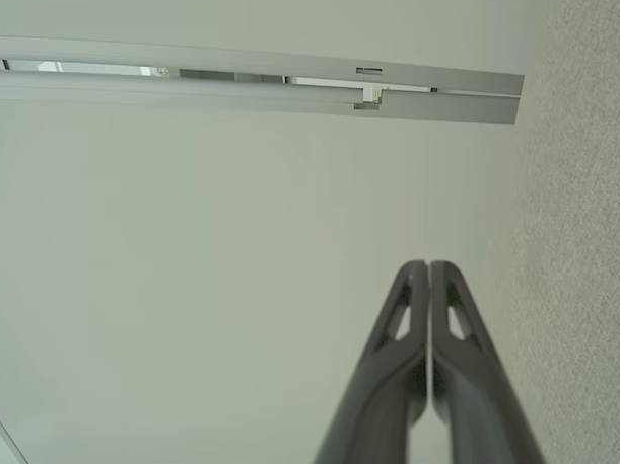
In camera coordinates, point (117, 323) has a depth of 101.9 centimeters.
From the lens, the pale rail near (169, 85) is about 74.4 centimeters away.
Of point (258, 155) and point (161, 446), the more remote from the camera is point (161, 446).
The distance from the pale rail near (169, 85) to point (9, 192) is 33.2 centimeters.
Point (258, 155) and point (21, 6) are 34.3 centimeters apart.
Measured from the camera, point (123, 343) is 105.1 centimeters away.
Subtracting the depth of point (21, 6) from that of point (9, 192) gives 16.8 centimeters.
